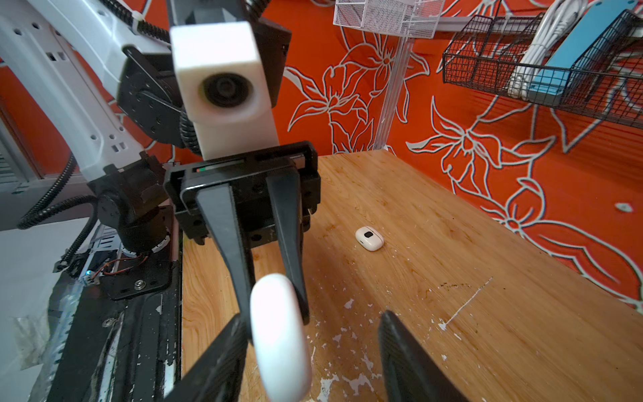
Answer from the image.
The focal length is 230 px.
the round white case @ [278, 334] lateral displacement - left by 13 mm
